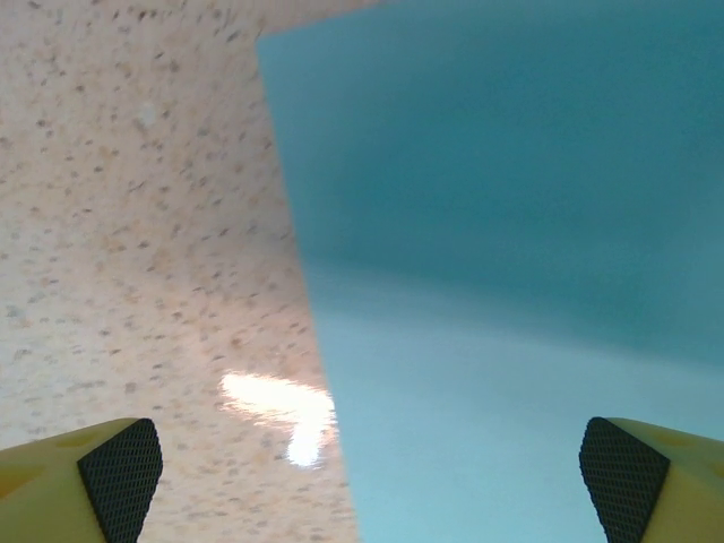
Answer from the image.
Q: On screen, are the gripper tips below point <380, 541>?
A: No.
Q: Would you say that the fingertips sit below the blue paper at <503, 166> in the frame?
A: Yes.
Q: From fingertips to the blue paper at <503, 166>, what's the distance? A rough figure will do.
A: 8 cm.
